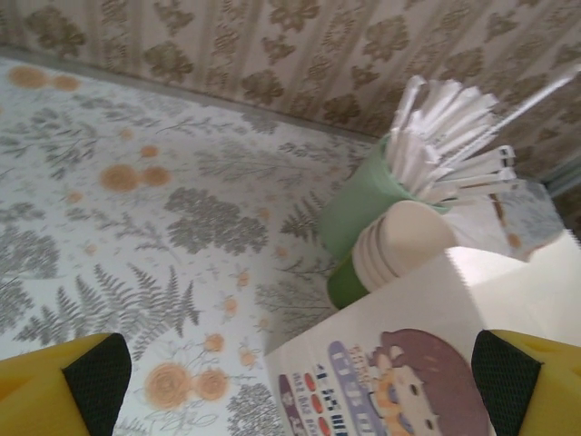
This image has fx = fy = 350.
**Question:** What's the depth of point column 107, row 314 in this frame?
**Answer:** ~34.2 cm

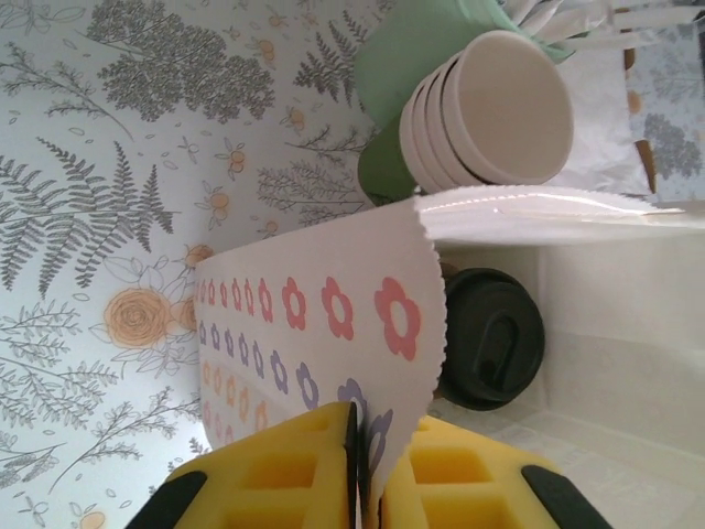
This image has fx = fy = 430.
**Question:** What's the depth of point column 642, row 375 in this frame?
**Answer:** ~21.5 cm

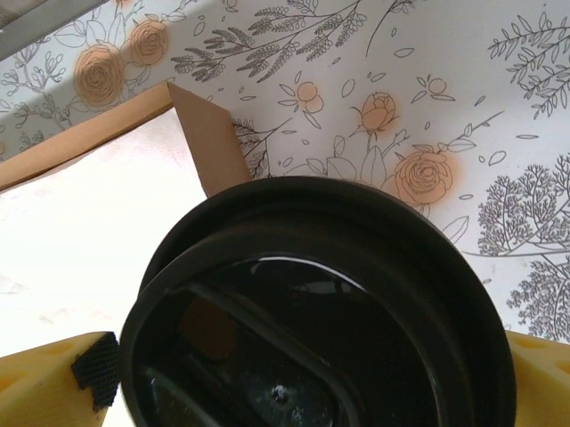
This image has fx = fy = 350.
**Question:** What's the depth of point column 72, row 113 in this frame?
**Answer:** ~22.6 cm

